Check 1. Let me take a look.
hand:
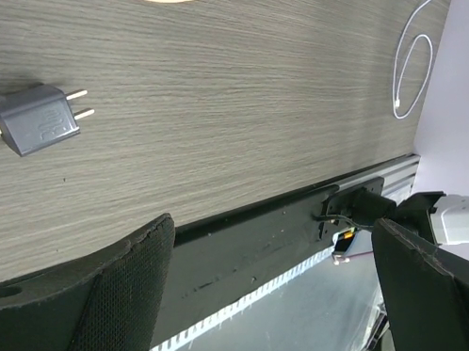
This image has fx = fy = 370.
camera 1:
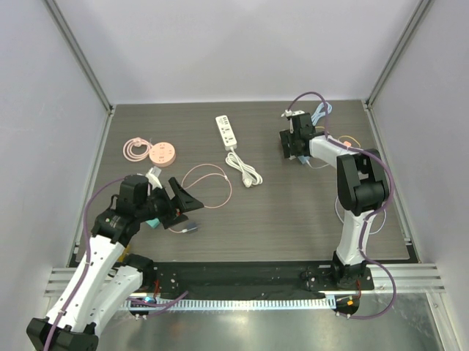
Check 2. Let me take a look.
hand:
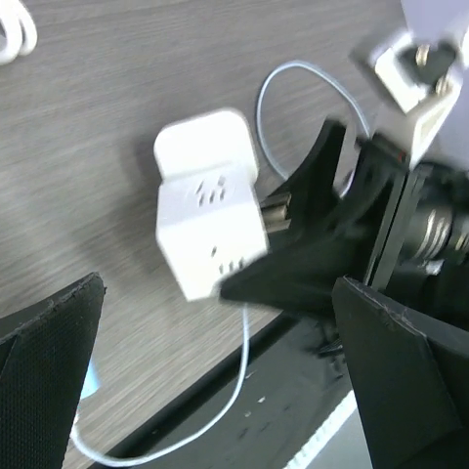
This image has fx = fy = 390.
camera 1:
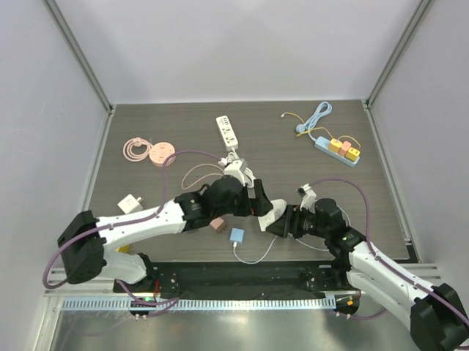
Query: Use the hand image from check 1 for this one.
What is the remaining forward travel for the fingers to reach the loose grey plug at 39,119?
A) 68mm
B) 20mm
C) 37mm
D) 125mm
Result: A)
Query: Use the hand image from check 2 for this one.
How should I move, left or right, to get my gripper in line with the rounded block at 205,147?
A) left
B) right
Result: A)
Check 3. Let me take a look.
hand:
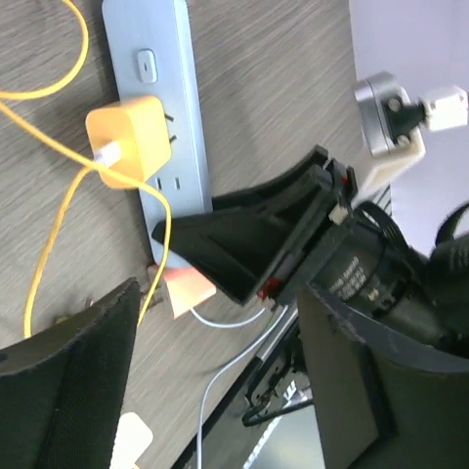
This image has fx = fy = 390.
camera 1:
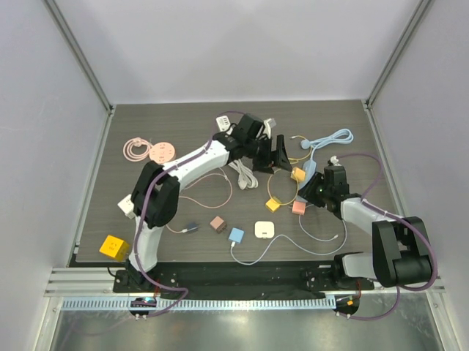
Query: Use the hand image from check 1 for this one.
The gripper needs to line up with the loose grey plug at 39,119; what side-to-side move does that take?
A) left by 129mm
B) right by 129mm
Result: A)
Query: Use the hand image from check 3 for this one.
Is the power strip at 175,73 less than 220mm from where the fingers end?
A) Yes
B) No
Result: A)
